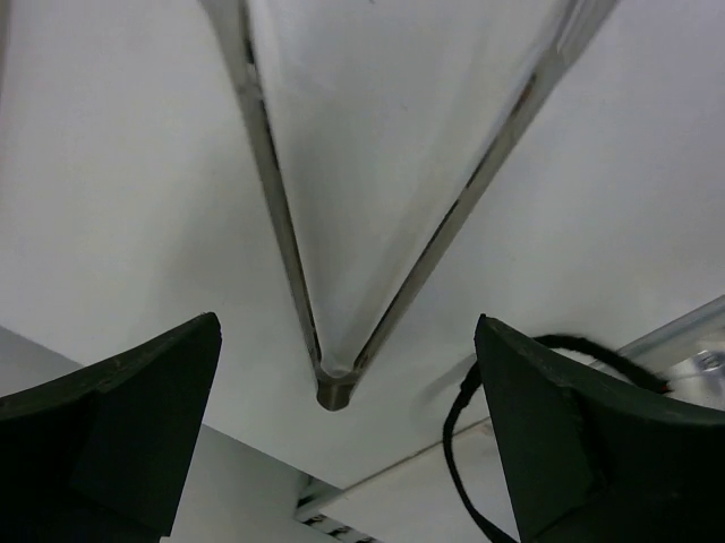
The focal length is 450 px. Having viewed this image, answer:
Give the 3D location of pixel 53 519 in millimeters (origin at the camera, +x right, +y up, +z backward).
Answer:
(-52, -42, -74)

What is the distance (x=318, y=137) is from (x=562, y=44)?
0.097 metres

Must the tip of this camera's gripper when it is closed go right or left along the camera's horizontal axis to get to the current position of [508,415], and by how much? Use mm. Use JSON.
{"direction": "right", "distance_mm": 45}

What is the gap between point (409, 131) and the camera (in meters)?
0.181

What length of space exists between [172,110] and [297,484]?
38.3 cm

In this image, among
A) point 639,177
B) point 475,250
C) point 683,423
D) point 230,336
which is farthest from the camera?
point 230,336

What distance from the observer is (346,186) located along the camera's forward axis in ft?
0.654

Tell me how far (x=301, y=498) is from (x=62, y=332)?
0.896 feet

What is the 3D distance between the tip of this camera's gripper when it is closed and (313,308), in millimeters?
104

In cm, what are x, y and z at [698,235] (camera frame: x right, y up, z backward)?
(14.7, 1.6, -19.5)

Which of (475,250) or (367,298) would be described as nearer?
(475,250)

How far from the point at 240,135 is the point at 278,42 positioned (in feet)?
0.139

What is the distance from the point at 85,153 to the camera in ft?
0.669

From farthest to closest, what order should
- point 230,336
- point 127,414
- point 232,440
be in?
point 232,440 → point 230,336 → point 127,414

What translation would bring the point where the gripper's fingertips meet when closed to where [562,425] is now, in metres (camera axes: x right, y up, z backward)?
(0.045, -0.011, 0.064)

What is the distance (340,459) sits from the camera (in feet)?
1.156

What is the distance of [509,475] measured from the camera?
11.9 centimetres

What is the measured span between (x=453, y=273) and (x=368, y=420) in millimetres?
144

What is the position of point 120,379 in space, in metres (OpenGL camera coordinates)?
(-0.052, -0.023, -0.092)

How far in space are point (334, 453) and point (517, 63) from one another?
298 millimetres

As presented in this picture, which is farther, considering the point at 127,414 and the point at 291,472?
the point at 291,472

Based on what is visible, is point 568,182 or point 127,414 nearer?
point 127,414

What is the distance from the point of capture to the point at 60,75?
0.182 meters

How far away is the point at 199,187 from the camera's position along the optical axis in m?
0.209

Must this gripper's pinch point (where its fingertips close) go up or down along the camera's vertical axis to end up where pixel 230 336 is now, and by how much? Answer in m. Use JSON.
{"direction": "down", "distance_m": 0.021}

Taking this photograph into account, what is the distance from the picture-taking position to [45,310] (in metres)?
0.279

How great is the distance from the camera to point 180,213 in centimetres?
22.0
